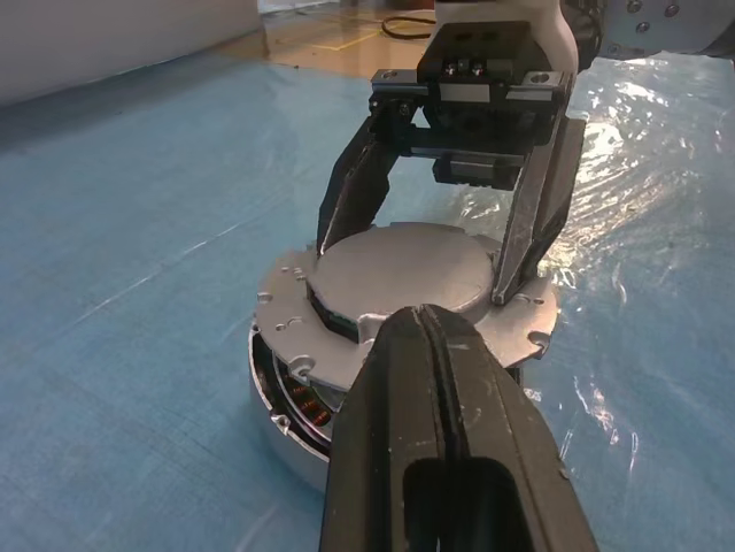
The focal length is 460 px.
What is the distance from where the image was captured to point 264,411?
0.14m

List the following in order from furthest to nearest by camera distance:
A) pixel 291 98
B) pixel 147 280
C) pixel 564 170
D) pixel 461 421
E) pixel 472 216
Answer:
pixel 291 98 > pixel 472 216 > pixel 147 280 > pixel 564 170 > pixel 461 421

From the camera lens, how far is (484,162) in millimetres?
183

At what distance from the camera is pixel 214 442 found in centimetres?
17.7

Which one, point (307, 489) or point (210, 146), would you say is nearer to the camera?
point (307, 489)

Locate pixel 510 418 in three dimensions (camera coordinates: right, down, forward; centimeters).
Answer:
(2.1, 2.1, 6.6)

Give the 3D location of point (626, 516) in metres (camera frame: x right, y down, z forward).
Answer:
(0.086, 0.080, 0.149)

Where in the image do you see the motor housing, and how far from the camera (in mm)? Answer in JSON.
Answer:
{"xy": [301, 403], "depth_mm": 133}

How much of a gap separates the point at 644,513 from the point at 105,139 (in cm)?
51.0

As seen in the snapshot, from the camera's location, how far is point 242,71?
2.041ft

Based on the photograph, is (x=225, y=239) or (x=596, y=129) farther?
(x=596, y=129)

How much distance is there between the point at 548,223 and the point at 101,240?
28.4cm

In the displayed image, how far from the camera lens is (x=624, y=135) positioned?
0.40 m

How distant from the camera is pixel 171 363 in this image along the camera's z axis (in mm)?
210

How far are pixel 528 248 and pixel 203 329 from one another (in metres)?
0.17

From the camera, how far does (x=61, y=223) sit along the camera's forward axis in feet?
1.04

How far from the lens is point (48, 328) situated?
23.2 cm

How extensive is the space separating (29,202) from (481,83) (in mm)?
355
